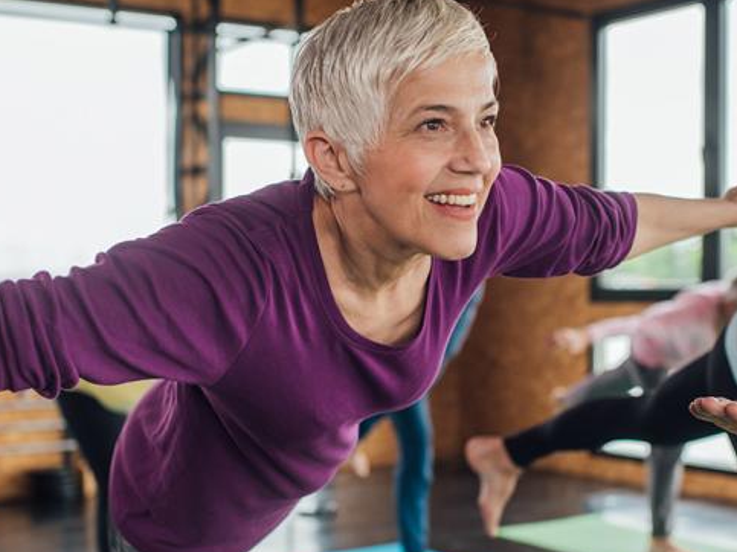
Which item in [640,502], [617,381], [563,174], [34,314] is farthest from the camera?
[563,174]

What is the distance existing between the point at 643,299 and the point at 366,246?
4974 mm

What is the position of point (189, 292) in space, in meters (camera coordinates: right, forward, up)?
(-0.20, 1.28, -0.02)

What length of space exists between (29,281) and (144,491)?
550mm

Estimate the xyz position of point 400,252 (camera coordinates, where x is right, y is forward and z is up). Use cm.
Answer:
(4, 141, 3)

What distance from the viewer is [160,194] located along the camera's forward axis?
6.46 metres

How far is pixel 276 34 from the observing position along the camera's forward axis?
663cm

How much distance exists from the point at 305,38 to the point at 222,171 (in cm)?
510

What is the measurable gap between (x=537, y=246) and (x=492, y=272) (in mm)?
94

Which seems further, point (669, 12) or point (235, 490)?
point (669, 12)

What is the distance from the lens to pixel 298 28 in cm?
539

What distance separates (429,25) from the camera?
131 centimetres

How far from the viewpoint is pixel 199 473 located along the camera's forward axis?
158 centimetres

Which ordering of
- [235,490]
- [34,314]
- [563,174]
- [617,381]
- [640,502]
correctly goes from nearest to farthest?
[34,314] < [235,490] < [617,381] < [640,502] < [563,174]

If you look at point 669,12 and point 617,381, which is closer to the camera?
point 617,381

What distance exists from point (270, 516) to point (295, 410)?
1.12 feet

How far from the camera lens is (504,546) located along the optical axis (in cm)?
464

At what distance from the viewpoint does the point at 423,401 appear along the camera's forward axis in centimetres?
399

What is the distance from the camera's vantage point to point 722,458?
5.86m

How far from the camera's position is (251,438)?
1517mm

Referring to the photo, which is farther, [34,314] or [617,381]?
[617,381]

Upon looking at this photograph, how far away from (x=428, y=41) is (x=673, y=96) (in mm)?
5231

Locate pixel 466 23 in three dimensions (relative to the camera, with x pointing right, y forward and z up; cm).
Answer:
(12, 134, 30)
